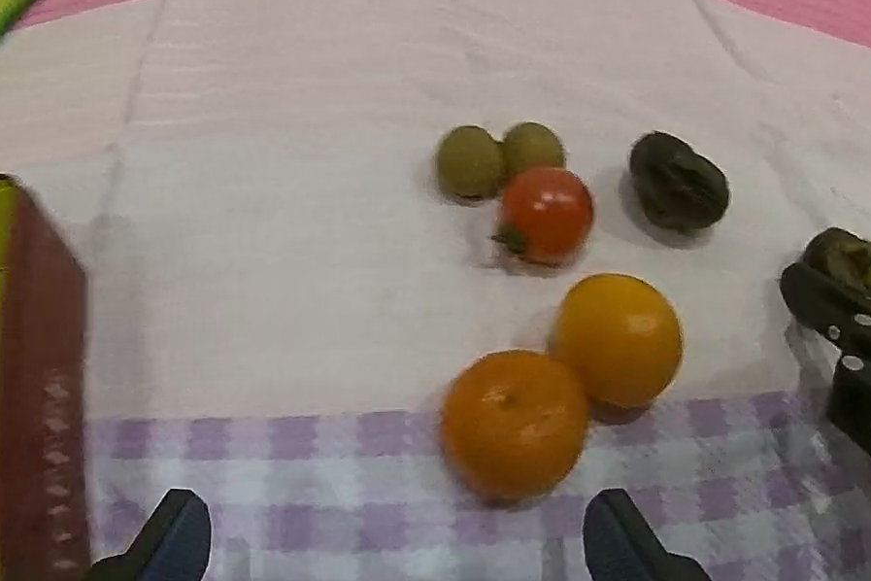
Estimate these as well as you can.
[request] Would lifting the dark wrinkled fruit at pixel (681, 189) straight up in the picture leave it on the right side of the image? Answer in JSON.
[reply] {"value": "yes"}
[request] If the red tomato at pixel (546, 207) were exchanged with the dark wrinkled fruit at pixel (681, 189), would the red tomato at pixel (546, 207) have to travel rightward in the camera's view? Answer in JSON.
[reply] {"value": "yes"}
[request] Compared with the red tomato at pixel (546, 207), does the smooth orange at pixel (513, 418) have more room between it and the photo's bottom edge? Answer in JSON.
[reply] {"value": "no"}
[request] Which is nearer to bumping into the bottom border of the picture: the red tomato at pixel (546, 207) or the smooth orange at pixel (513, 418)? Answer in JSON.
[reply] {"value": "the smooth orange"}
